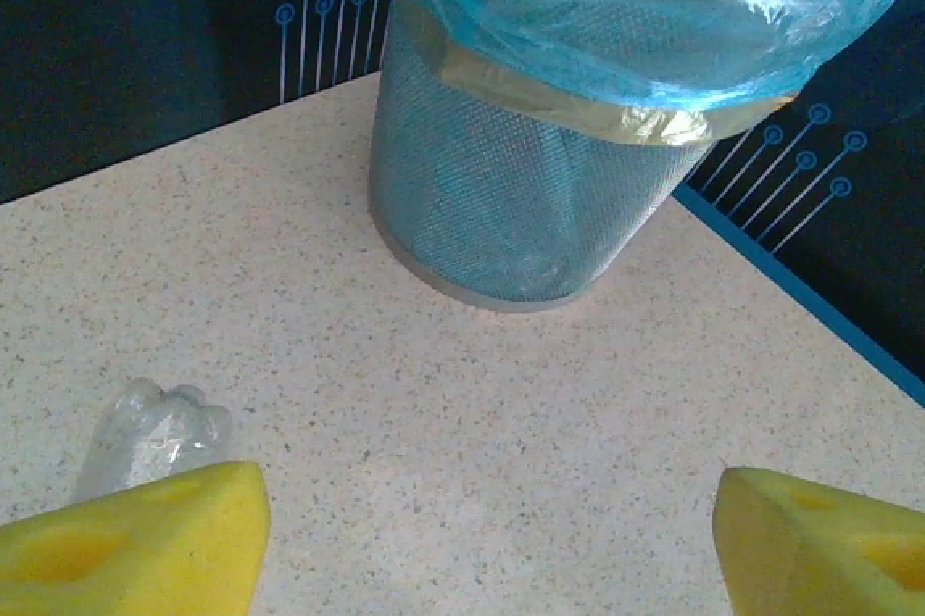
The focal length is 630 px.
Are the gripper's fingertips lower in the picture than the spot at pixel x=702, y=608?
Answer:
no
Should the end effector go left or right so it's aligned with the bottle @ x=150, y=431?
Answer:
left
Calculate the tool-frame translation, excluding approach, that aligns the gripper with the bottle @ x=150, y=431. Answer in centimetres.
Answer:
18.9 left; 16.7 down
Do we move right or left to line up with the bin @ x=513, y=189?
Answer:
right
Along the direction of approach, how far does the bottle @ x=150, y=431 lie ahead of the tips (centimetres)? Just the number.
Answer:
19.8
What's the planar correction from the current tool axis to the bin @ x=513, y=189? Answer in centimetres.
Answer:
1.3 right; 5.5 down
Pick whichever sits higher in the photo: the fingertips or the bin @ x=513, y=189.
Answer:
the bin @ x=513, y=189
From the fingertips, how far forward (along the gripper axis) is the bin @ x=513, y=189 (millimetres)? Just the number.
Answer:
286
